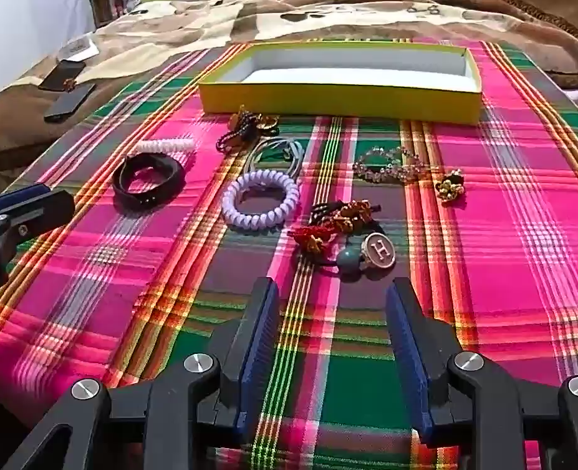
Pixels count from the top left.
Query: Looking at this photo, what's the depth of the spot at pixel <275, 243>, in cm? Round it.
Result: 23 cm
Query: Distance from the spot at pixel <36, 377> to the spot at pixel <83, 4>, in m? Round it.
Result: 2.71 m
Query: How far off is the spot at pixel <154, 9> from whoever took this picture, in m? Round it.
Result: 1.36 m
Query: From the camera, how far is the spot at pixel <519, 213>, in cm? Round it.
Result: 22 cm
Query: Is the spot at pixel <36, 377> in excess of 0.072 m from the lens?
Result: yep
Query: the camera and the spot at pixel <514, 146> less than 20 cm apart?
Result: nope
